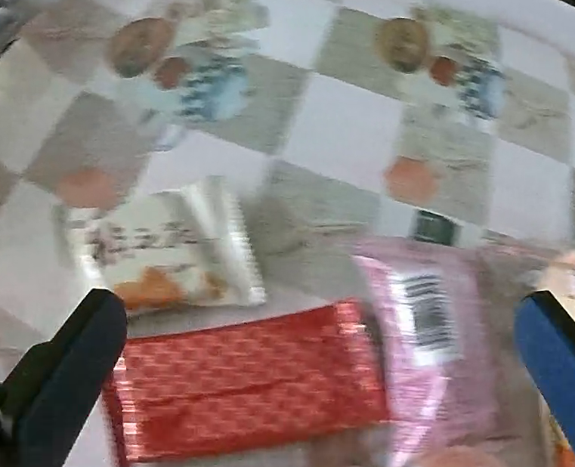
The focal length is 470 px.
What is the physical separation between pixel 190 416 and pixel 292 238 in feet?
0.324

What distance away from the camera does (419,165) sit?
25.5 cm

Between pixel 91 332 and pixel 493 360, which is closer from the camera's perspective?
pixel 91 332

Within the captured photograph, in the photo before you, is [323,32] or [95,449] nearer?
[95,449]

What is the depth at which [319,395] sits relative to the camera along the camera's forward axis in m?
0.188

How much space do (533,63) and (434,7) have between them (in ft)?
0.287

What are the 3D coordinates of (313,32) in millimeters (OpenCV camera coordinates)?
(16, -130, 283)

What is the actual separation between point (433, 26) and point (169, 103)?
7.54 inches

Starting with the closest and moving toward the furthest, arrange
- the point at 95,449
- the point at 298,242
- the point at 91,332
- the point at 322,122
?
1. the point at 91,332
2. the point at 95,449
3. the point at 298,242
4. the point at 322,122

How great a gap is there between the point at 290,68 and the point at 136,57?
0.097 m

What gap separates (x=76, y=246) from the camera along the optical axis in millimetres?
200

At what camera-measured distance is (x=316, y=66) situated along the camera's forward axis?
27.3 centimetres

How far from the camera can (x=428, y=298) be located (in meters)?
0.183

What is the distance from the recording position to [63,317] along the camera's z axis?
7.85 inches

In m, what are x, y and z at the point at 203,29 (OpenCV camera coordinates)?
(-0.056, -0.130, 0.276)

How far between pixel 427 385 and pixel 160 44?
0.244m

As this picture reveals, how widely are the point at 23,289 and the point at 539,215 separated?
0.285 meters

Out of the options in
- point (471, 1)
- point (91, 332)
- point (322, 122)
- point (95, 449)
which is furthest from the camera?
point (471, 1)

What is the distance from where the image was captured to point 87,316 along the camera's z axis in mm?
98

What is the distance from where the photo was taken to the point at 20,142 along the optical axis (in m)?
0.225

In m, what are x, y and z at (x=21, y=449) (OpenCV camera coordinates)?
(-0.045, 0.038, 0.063)

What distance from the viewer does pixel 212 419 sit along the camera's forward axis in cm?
18.0

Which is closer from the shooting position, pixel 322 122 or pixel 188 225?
pixel 188 225
